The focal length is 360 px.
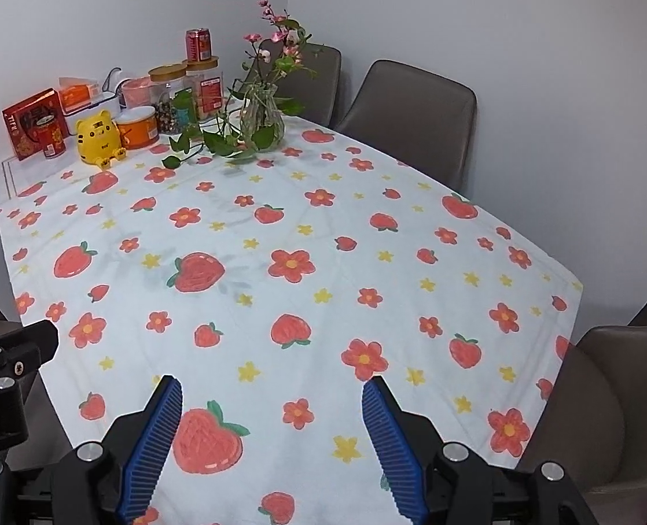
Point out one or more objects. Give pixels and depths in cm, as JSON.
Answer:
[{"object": "cloth", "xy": [301, 298], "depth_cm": 47.7}]

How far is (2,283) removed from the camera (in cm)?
90.8

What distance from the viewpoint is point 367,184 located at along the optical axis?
2.307ft

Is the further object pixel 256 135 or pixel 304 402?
pixel 256 135

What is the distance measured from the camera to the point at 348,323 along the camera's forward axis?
1.494ft

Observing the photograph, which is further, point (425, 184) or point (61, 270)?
point (425, 184)

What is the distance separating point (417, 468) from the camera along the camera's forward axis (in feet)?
0.251

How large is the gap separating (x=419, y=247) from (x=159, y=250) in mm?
422

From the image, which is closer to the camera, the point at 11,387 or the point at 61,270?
the point at 11,387

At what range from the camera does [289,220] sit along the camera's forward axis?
595 millimetres

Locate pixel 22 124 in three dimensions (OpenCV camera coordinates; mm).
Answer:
(-826, -428, 682)

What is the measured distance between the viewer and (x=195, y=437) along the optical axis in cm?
32.3

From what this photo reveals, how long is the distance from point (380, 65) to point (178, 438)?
4.069ft

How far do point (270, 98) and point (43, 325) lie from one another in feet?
2.276

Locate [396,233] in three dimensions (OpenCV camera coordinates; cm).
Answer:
(12.5, -5.1, 59.9)

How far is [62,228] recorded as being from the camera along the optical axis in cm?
53.2

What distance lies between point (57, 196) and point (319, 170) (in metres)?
0.578

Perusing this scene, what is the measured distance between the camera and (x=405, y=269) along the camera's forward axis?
21.25 inches
